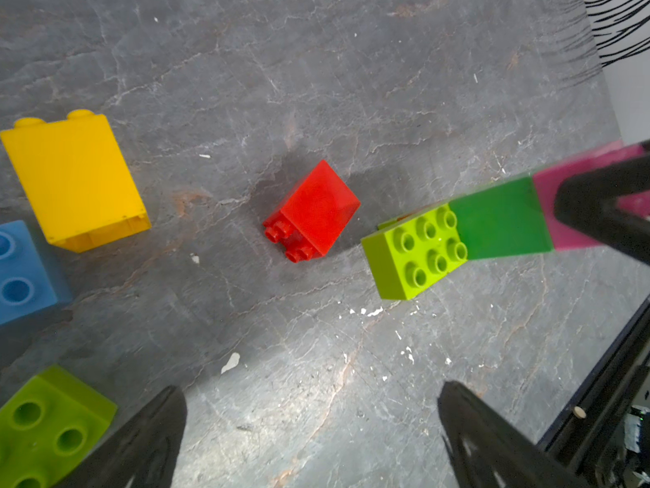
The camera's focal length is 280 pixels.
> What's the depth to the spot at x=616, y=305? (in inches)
roughly 14.8 inches
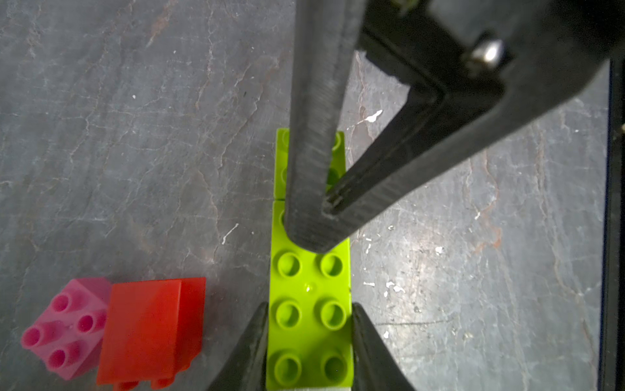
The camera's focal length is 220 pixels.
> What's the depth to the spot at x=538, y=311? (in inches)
roughly 5.7 inches
